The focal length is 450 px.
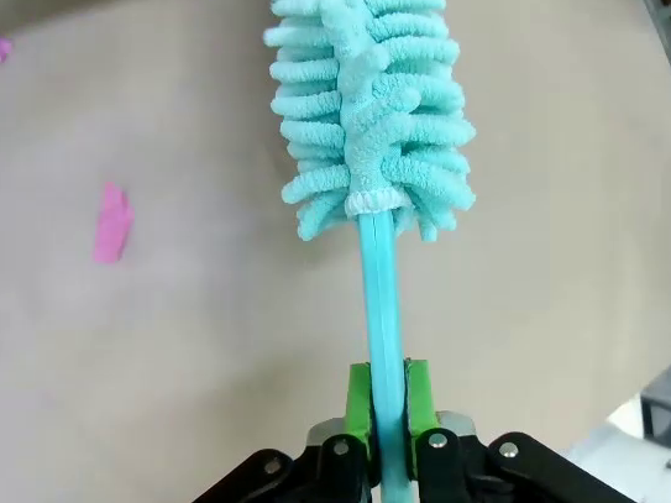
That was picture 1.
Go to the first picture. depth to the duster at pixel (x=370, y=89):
12 cm
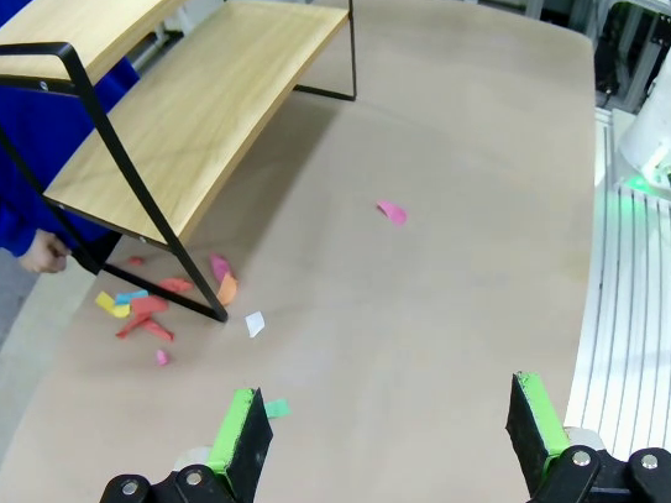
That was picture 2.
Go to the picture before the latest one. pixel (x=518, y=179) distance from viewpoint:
32 cm
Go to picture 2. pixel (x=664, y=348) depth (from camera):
57 cm
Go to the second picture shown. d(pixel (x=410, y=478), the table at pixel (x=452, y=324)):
18 cm
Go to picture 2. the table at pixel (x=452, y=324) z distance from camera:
48 cm
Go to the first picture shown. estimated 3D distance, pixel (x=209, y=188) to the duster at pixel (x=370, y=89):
16 cm
